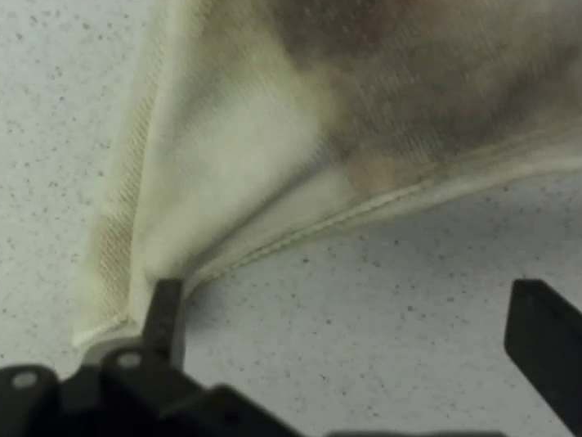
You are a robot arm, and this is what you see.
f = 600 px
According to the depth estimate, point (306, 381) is 29.8 centimeters from the camera.
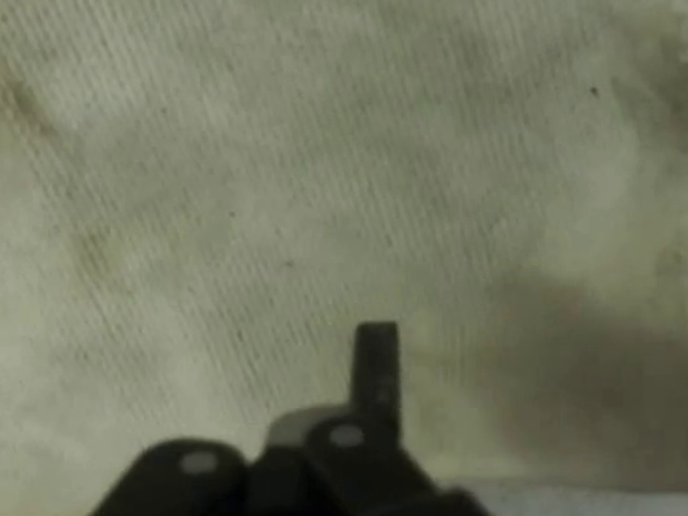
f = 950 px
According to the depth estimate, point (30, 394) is 22.4 centimeters from the camera.
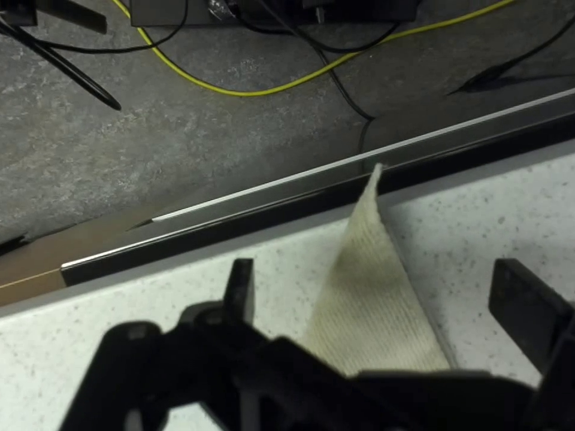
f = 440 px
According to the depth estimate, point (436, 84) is 105.1 centimeters from the camera.
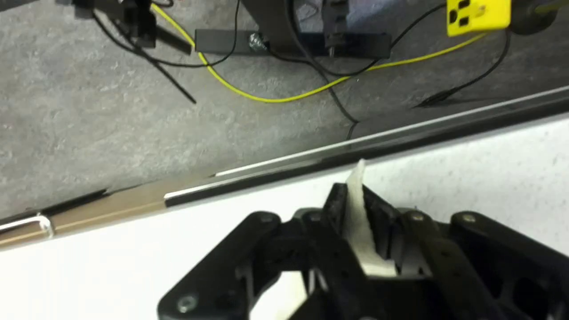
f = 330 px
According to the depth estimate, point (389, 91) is 112.1 centimeters from the camera.
